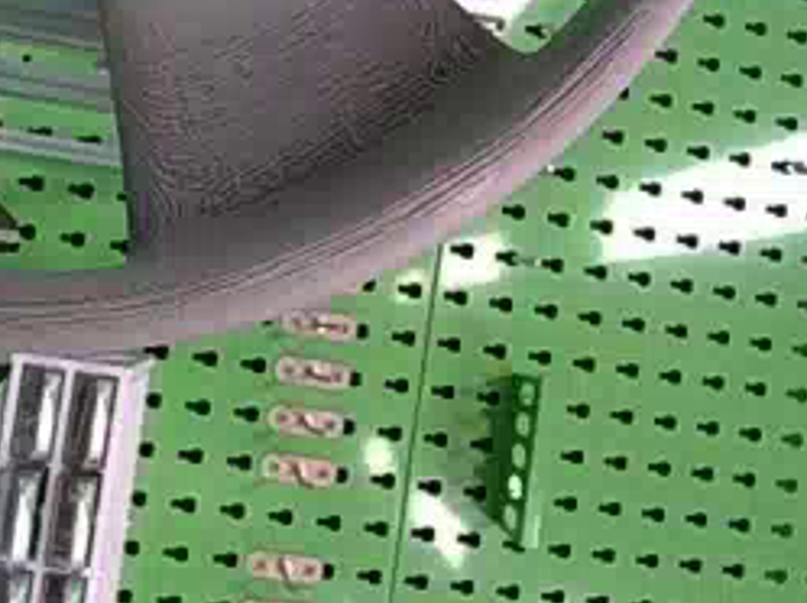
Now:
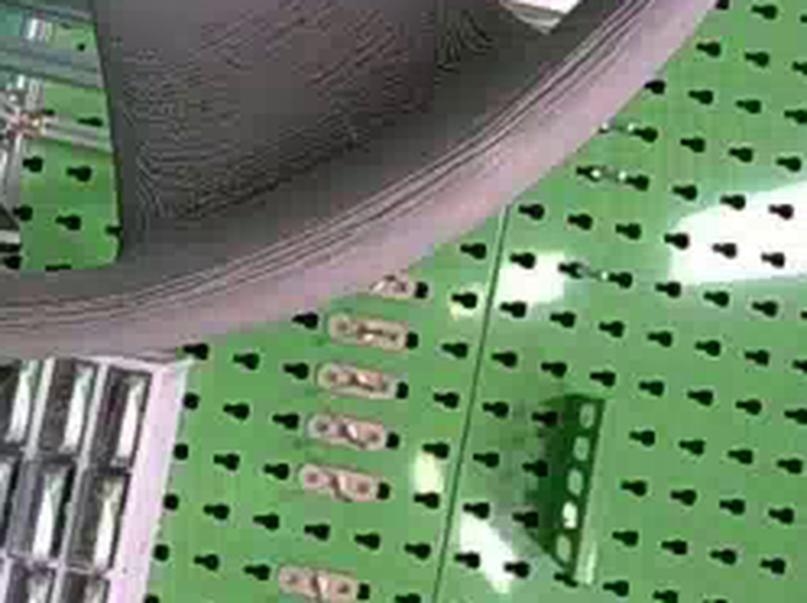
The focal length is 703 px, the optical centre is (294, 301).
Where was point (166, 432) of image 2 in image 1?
[132, 433]
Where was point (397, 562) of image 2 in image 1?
[357, 541]
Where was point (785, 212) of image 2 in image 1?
[696, 197]
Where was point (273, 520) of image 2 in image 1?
[239, 509]
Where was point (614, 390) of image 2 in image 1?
[549, 368]
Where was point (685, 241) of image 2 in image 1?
[609, 227]
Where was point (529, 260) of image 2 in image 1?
[468, 251]
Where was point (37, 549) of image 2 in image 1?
[15, 552]
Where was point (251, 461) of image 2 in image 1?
[214, 455]
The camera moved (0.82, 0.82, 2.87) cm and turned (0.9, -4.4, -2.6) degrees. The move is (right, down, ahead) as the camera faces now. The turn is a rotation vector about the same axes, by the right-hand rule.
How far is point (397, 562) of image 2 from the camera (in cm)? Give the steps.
In image 1: (357, 541)
Lens distortion: small
Without the rotation = (357, 541) rotated by (-0.9, 4.4, 2.6) degrees = (401, 560)
Parallax in x = 401 − 397 = 4 px, too small to triangulate
Estimated depth ≈ 63.3 cm
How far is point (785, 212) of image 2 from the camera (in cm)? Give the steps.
In image 1: (696, 197)
Lens distortion: small
Without the rotation = (696, 197) rotated by (-0.9, 4.4, 2.6) degrees = (774, 224)
Parallax in y = 224 − 212 = 12 px
Pixels from centre = 224 − 301 = -77 px
Depth = (focal length × move down − pixels from centre × move ahead) ÷ parallax = (703 × 0.82 − (-77) × 2.87) ÷ 12 = (576.46 − (-220.99)) ÷ 12 = 797.45 ÷ 12 = 66.5 cm
